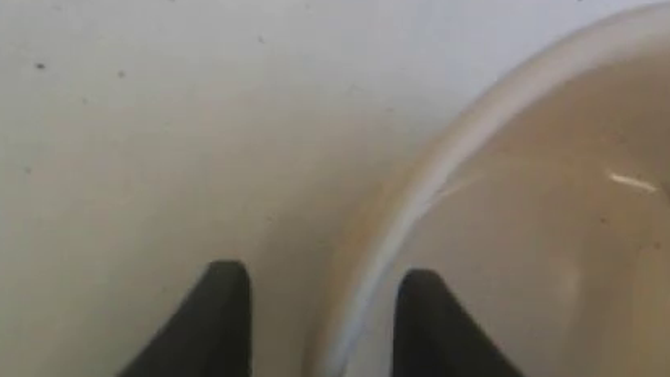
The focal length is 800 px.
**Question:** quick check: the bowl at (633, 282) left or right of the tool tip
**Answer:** Should be right.

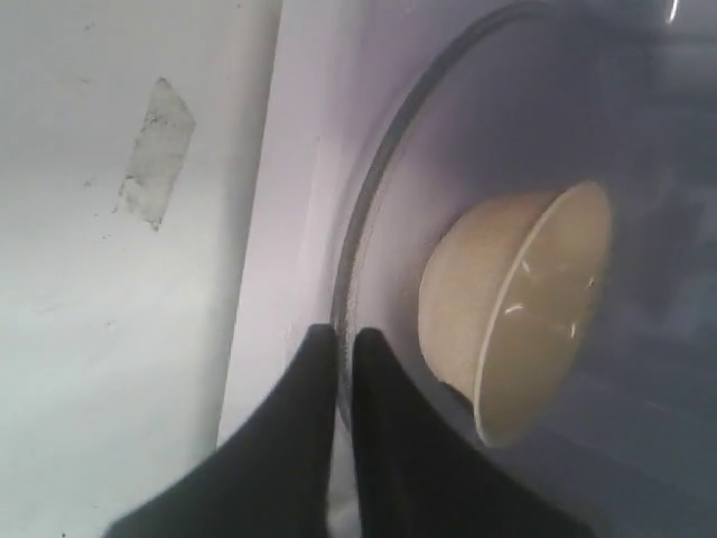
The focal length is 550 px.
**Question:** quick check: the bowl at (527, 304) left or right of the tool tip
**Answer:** Should be right.

